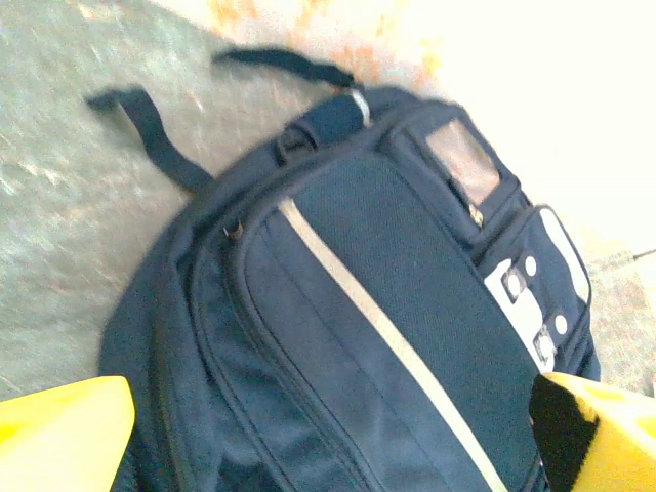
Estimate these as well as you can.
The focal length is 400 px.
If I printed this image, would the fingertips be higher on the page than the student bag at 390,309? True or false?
False.

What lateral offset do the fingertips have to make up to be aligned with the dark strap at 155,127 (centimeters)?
Left 13.4 cm.

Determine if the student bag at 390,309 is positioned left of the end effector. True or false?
False.

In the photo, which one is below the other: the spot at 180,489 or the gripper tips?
The spot at 180,489.

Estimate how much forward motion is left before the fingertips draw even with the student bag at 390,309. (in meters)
0.132 m.

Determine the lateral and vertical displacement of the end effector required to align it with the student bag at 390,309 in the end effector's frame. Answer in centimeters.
Right 3.7 cm / down 6.6 cm.

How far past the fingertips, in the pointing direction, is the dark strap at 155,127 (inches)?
9.7 in.

